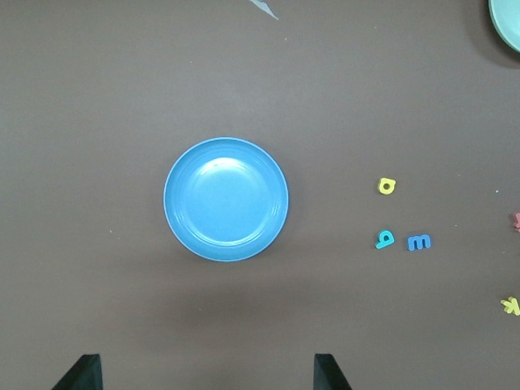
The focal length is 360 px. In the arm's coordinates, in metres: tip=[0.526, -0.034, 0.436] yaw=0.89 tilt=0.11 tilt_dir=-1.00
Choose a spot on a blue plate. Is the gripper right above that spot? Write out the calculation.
Blue plate: pixel (226, 199)
Spot straight below the gripper: (234, 214)
Gap right in the image ≈ -0.012 m
Gap up in the image ≈ 0.023 m
Image right, in the arm's axes = (cos(yaw), sin(yaw)) = (cos(0.89), sin(0.89)) = (0.629, 0.777)
Image up, in the arm's axes = (-sin(yaw), cos(yaw)) = (-0.777, 0.629)
Move = gap right · image right + gap up · image up = -0.012 · (0.629, 0.777) + 0.023 · (-0.777, 0.629) = (-0.025, 0.005) m
Target = tip + move = (0.526, -0.034) + (-0.025, 0.005) = (0.501, -0.029) m
Length of the move = √((-0.025)² + 0.005²) = 0.025 m
Lined up (within 0.02 m)? 0.025 ≥ 0.02, so no
